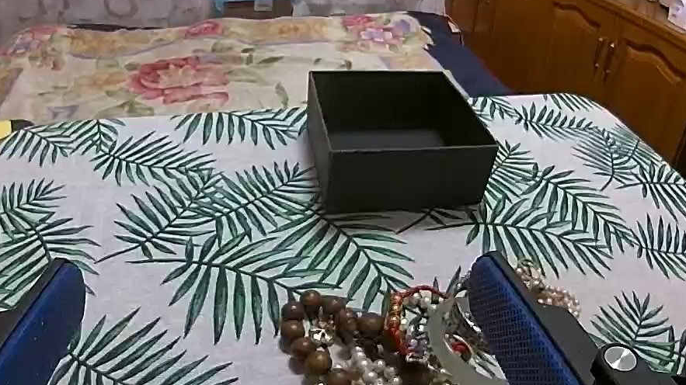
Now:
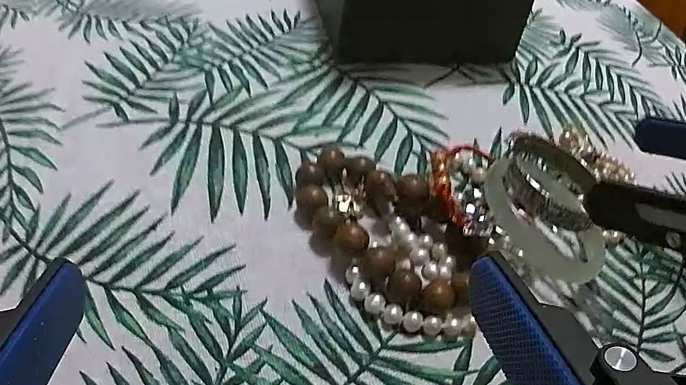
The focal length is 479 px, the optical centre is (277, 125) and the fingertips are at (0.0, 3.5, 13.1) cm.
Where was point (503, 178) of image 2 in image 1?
[443, 317]
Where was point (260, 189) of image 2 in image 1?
[254, 321]
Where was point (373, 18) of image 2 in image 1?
[352, 179]
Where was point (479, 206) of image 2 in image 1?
[422, 339]
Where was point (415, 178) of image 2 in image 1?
[373, 317]
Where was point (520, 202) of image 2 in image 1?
[456, 336]
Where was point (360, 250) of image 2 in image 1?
[324, 371]
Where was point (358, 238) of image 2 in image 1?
[323, 363]
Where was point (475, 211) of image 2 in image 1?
[418, 343]
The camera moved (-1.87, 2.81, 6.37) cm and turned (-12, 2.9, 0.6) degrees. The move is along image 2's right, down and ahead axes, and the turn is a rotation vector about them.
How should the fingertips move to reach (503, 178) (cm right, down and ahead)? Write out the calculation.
In image 1: (443, 317)
Lens distortion: large, but it mostly cancels out here
With the camera's turn undone = (443, 317) rotated by (12, -2.9, -0.6) degrees = (409, 205)
Parallax in x = 409 - 503 = -94 px
Pixels from centre = 409 - 277 = 132 px
Depth = (focal length * move right - pixels from centre * move ahead) / parallax = (479 * (-1.87) - 132 * 6.37) / (-94) = (-895.73 - 840.84) / (-94) = -1736.57 / (-94) = 18.5 cm
Right of the camera ≈ 9.5 cm
Down from the camera ≈ 2.2 cm
From the fingertips = (right, down, depth) - fingertips = (9.5, 2.2, 18.5) - (0.0, 3.5, 13.1) = (9.5, -1.3, 5.4) cm
Between the fingers? no
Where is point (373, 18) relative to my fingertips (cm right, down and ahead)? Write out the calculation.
In image 1: (352, 179)
Lens distortion: small
With the camera's turn undone = (352, 179) rotated by (12, -2.9, -0.6) degrees = (327, 78)
Parallax in y = 78 - 18 = 60 px
Pixels from centre = 78 - 125 = -47 px
Depth = (focal length * move down - pixels from centre * move ahead) / parallax = (479 * 2.81 - (-47) * 6.37) / 60 = (1345.99 - (-299.39)) / 60 = 1645.38 / 60 = 27.4 cm
Right of the camera ≈ 5.7 cm
Down from the camera ≈ -6.4 cm
From the fingertips = (right, down, depth) - fingertips = (5.7, -6.4, 27.4) - (0.0, 3.5, 13.1) = (5.7, -9.9, 14.3) cm
Between the fingers? no
